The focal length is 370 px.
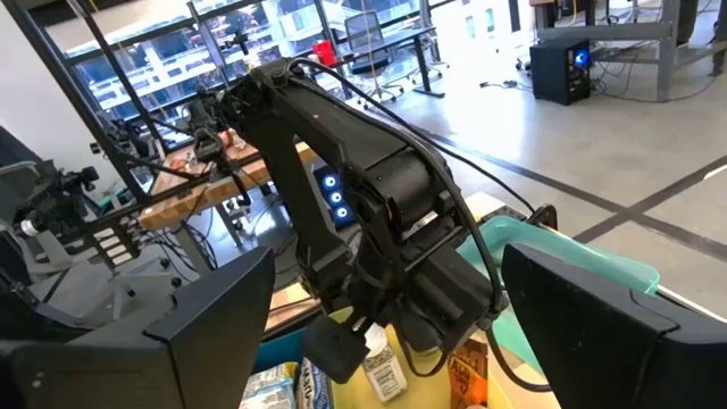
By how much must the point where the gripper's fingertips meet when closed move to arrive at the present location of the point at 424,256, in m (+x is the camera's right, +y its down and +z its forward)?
(0.037, 0.023, 0.172)

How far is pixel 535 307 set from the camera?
0.096 meters

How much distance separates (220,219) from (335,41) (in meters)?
2.772

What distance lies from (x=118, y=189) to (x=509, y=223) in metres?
1.768

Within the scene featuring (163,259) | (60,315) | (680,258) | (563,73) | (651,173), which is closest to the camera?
(60,315)

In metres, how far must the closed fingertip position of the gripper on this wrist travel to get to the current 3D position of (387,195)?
0.149

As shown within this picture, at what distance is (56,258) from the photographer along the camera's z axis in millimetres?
2131

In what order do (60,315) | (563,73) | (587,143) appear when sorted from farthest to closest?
(563,73), (587,143), (60,315)

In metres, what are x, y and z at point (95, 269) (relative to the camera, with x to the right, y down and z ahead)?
(-2.302, 0.597, 3.165)

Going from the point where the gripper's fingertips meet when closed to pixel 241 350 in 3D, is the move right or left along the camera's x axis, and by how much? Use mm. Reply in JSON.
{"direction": "left", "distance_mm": 38}

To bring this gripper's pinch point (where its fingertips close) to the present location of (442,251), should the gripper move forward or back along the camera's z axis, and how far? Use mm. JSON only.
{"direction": "forward", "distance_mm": 179}

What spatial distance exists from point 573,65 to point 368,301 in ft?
11.475

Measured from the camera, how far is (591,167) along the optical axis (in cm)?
230.9

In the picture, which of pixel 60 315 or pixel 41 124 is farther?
pixel 41 124

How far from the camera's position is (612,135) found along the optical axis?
2.564m

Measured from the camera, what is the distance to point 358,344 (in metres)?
0.350

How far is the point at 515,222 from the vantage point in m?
0.644

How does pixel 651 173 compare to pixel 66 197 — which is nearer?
pixel 66 197

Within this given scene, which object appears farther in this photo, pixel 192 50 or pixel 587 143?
pixel 192 50

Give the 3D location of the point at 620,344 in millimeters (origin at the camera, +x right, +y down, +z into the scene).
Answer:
(49, 27, 69)

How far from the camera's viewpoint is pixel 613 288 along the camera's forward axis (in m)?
0.079

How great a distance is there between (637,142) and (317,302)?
2.600 meters

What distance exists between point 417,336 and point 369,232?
0.407ft

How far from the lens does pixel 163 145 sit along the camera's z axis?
228.2 cm

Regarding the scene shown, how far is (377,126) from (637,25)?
11.421 ft

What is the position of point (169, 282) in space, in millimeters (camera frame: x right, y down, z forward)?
(-1370, 581, 2620)

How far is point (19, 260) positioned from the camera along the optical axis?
2.338m
